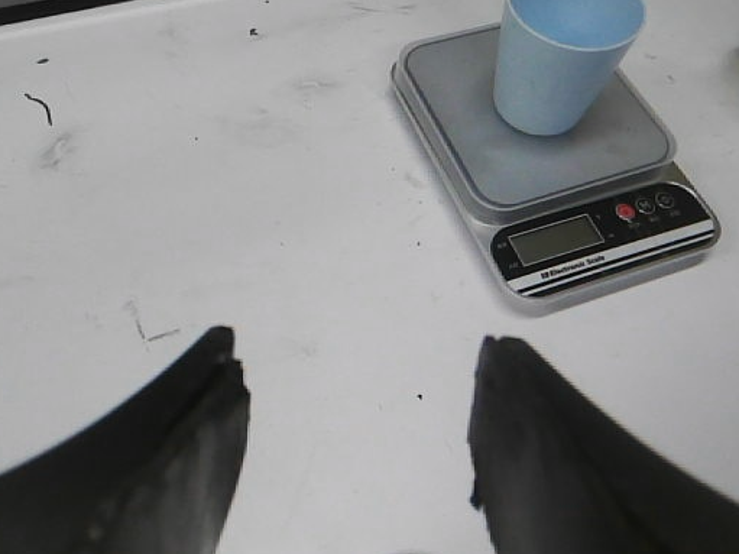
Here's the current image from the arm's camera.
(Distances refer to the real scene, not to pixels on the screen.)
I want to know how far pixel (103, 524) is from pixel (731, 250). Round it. approx 45 centimeters
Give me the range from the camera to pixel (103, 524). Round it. That's 7 centimeters.
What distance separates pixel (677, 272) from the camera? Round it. 43 centimeters from the camera.
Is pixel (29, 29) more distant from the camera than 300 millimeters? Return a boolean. True
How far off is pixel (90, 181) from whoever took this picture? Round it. The depth is 44 centimeters.
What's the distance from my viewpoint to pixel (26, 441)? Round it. Somewhere near 36 centimeters.
